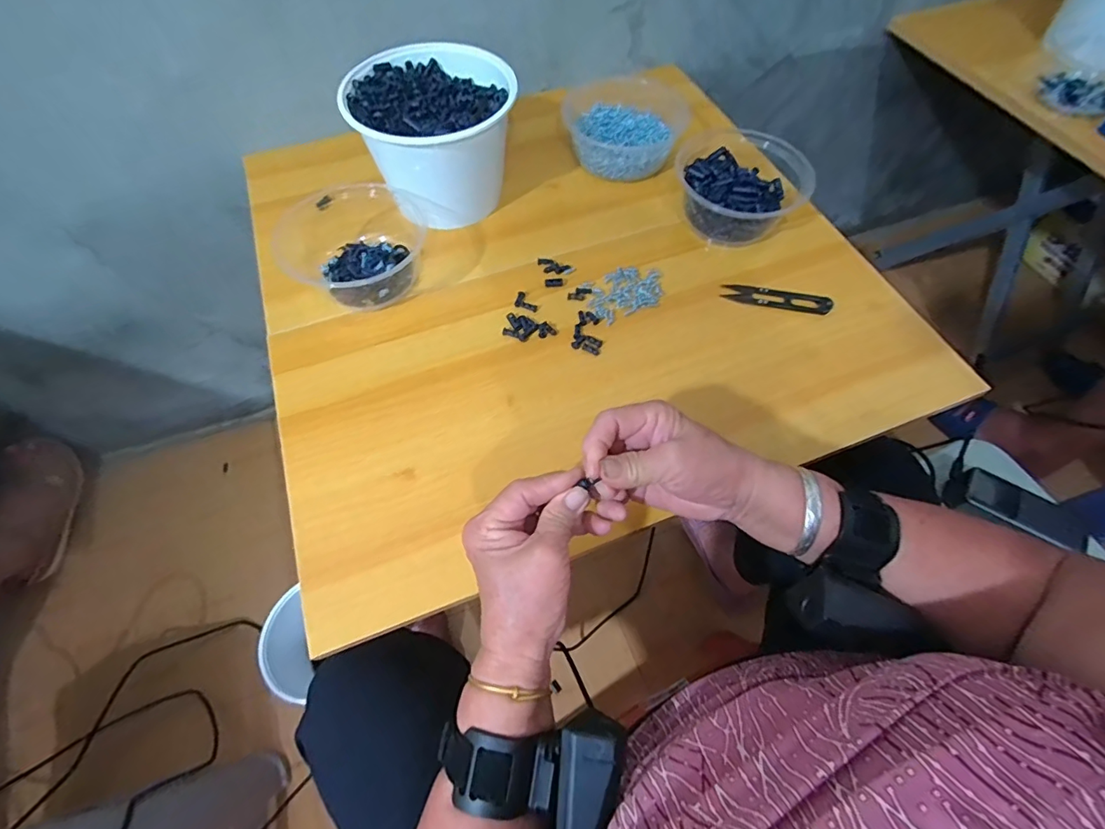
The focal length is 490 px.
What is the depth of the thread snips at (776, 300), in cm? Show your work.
Edges: (722, 291), (833, 307)
True size ≈ 11.0 cm
Size in pixels = √((833 - 722)² + (307 - 291)²) = 112 px
Depth = focal length × true size / size in pixels = 490 × 11.0 / 112 = 48.1 cm
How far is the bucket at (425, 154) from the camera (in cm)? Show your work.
Edges: (431, 42), (431, 228)
True size ≈ 19.5 cm
Size in pixels = 228 - 42 = 186 px
Depth = focal length × true size / size in pixels = 490 × 19.5 / 186 = 51.4 cm
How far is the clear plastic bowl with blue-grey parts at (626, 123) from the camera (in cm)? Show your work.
Edges: (562, 119), (690, 119)
True size ≈ 14.8 cm
Size in pixels = 690 - 562 = 128 px
Depth = focal length × true size / size in pixels = 490 × 14.8 / 128 = 56.7 cm
